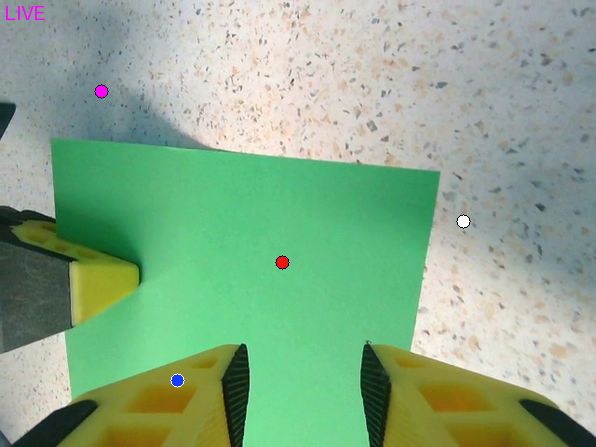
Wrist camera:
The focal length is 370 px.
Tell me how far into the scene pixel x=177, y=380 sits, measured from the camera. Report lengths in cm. Around 7.2 cm.
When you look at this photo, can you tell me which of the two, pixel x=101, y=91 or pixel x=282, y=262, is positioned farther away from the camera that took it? Pixel x=101, y=91.
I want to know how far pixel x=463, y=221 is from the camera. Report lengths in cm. Around 12.6 cm.
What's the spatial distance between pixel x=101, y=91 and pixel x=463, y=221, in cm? Around 24.7 cm.
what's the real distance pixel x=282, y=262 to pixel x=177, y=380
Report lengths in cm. Around 9.9 cm.
